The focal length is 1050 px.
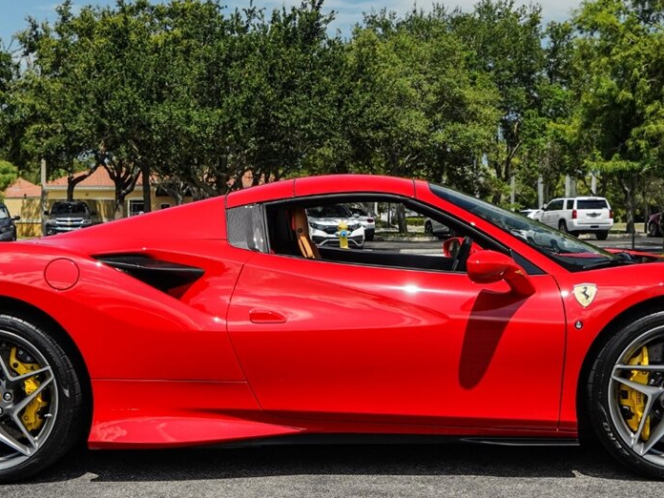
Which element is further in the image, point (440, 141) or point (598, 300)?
point (440, 141)

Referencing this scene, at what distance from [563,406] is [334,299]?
1.11m

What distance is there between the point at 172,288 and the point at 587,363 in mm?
1889

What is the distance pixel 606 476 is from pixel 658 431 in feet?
1.09

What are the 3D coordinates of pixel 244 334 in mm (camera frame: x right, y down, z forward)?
(-383, 376, 4642)

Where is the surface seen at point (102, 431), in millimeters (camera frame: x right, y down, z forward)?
(-1014, 809, 4702)

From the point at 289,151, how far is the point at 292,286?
3666 cm

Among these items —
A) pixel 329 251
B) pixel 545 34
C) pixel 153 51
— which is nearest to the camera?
pixel 329 251

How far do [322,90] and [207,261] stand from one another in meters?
36.6

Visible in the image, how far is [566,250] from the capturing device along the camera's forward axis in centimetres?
491

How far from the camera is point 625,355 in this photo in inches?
176

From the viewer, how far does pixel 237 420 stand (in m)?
4.67

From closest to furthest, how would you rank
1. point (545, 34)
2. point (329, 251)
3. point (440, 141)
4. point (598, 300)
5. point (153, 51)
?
point (598, 300)
point (329, 251)
point (153, 51)
point (440, 141)
point (545, 34)

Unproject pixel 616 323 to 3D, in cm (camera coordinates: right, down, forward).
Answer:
(124, 33, 452)

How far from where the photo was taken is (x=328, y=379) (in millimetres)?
4594

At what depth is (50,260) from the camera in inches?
191

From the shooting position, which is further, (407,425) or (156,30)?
(156,30)

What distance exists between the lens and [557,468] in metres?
4.82

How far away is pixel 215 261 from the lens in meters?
4.82

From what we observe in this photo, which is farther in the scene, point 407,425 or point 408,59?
point 408,59

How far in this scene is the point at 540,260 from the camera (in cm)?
464

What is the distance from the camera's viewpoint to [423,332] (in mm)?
4547

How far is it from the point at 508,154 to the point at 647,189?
996 centimetres
